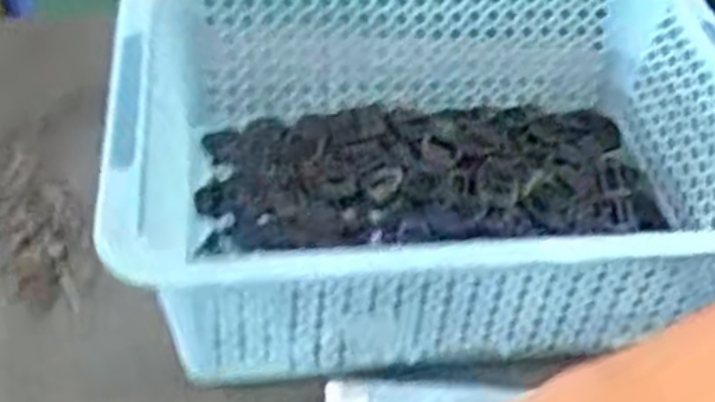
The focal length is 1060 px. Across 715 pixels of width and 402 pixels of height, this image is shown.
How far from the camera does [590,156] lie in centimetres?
76.8

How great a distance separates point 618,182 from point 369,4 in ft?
0.707

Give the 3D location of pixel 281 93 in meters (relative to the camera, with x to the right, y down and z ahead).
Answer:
(-0.055, -0.078, 0.767)

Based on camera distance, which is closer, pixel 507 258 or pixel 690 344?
pixel 690 344

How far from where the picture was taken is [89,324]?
63.9cm

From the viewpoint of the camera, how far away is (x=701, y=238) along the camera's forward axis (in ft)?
1.765

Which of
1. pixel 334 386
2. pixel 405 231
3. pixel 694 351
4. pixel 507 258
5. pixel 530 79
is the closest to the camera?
pixel 694 351

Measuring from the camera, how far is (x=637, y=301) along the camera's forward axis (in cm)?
58.6

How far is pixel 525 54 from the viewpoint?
0.782m

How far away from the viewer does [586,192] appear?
2.401 ft

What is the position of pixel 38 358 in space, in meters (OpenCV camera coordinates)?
(-0.183, 0.090, 0.627)

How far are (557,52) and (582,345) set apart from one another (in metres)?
0.257

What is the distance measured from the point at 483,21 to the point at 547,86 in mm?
75

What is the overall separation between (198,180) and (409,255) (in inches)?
10.24

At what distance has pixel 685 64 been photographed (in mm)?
735

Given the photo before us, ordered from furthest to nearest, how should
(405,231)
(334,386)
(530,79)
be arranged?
1. (530,79)
2. (405,231)
3. (334,386)

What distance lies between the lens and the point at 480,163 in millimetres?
738

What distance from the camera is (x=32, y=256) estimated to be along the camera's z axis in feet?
2.181

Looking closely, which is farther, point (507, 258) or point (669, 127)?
point (669, 127)

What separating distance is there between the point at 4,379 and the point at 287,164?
0.751ft

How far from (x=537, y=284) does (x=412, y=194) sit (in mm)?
173

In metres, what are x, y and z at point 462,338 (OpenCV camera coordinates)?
(0.058, 0.075, 0.593)
